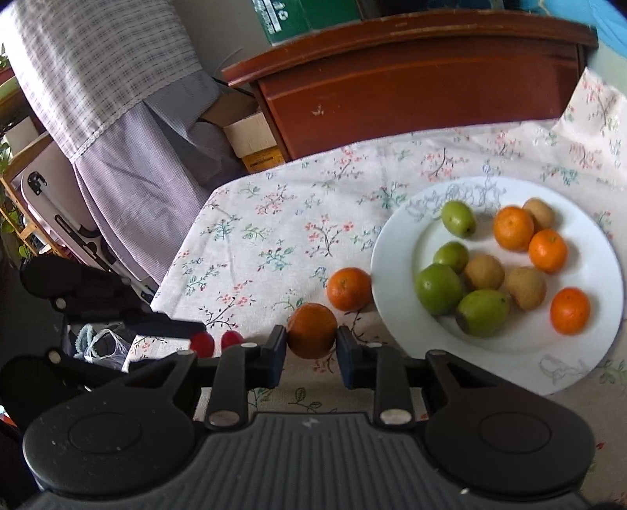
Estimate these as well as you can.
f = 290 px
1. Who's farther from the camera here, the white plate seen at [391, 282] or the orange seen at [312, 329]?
The white plate.
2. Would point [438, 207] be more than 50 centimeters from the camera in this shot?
No.
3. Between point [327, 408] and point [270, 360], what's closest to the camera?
Point [270, 360].
